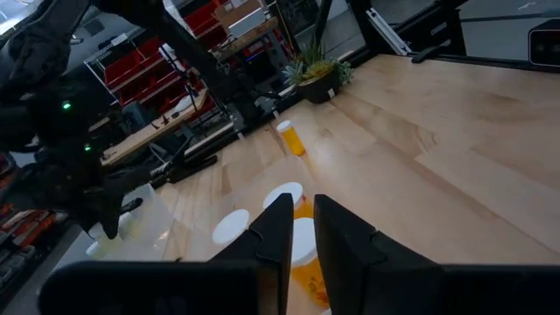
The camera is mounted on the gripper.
> How far is the white cap located at <230, 228> from my fingertips?
~195 mm
